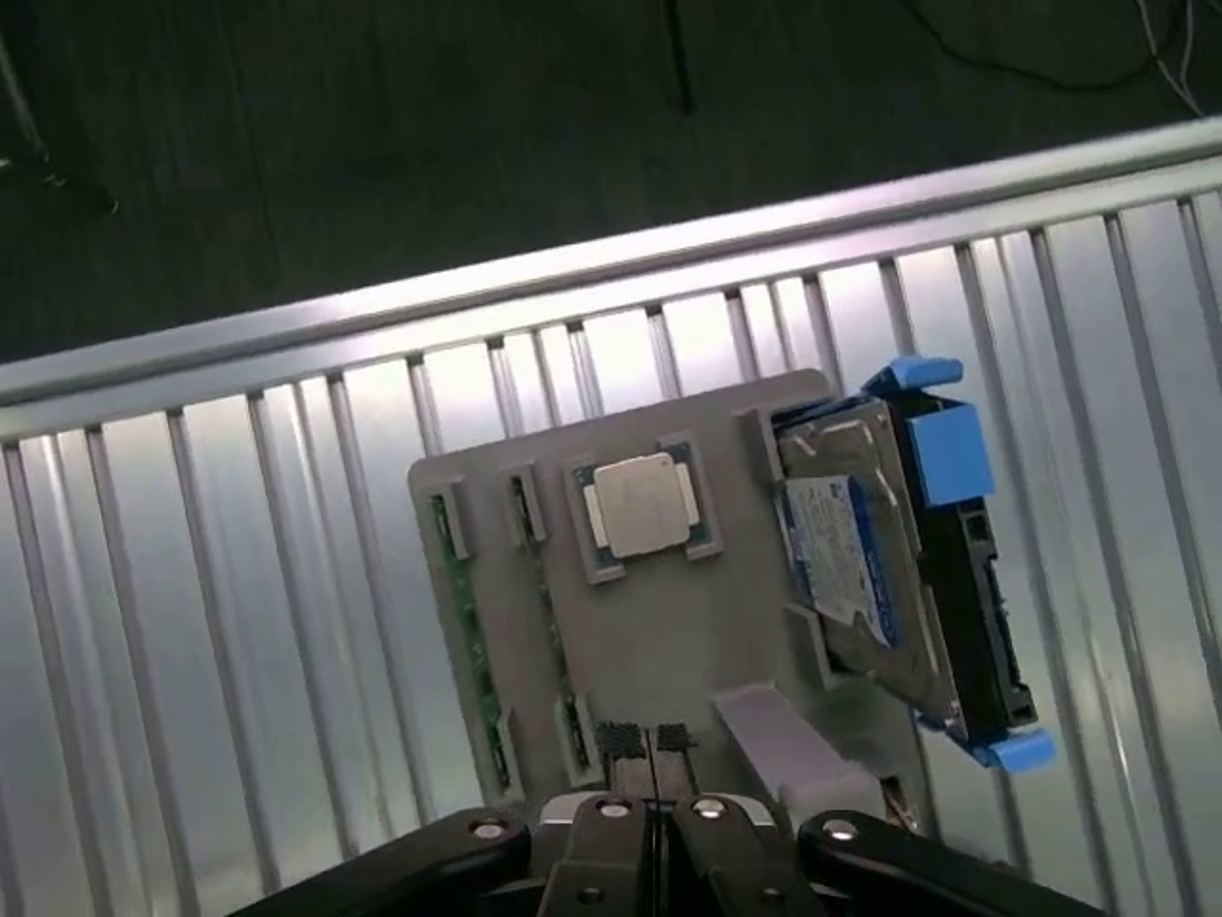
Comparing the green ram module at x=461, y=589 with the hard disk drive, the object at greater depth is the green ram module.
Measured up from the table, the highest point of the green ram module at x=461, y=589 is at 3cm.
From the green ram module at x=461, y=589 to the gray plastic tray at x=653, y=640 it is 9cm.
